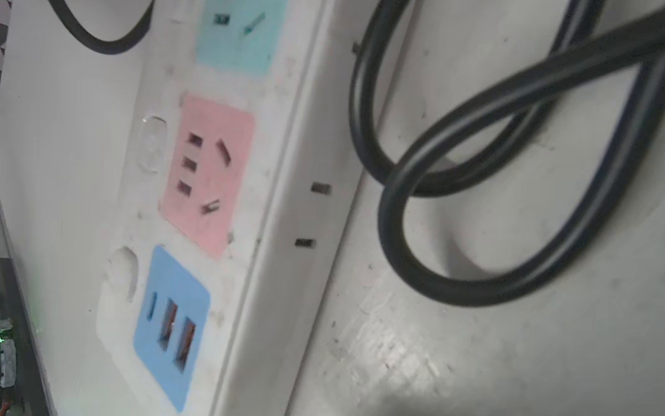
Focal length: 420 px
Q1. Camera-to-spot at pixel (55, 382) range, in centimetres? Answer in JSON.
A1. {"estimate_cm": 22.9}

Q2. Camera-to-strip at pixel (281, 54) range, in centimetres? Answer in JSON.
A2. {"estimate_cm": 9.3}

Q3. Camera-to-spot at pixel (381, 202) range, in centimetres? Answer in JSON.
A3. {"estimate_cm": 8.5}

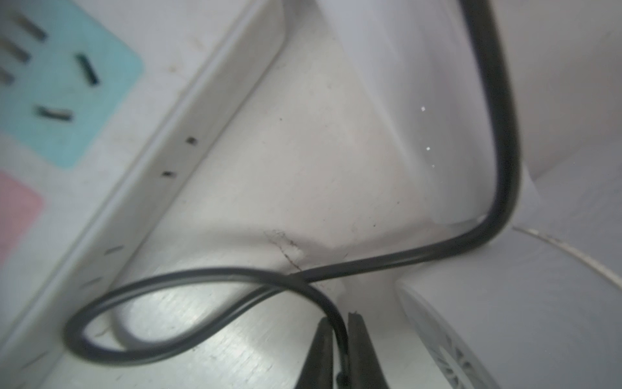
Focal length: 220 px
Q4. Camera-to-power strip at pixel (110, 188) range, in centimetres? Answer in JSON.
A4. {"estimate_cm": 6.0}

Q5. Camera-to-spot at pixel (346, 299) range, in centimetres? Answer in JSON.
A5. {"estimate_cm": 10.7}

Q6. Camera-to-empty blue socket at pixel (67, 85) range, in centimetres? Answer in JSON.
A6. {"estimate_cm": 5.6}

